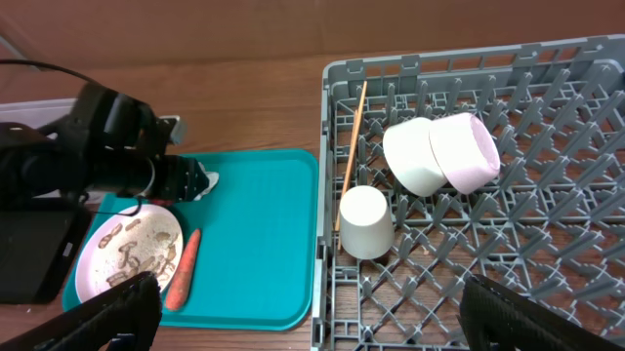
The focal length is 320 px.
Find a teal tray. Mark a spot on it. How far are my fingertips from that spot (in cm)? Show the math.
Where the fingertips would meet: pixel (309, 290), depth: about 9.5 cm
Teal tray: pixel (255, 215), depth: about 54.0 cm
Ahead = object depth - fingertip depth = 54.0 - 9.5 = 44.5 cm
Right of the fingertips: about -9.3 cm
Down from the fingertips: about 3.6 cm
Total distance = sqrt(ahead^2 + right^2 + down^2) = sqrt(44.5^2 + (-9.3)^2 + 3.6^2) = 45.6 cm
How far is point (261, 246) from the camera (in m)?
0.510
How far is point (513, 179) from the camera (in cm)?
45.2
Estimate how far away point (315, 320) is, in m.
0.357
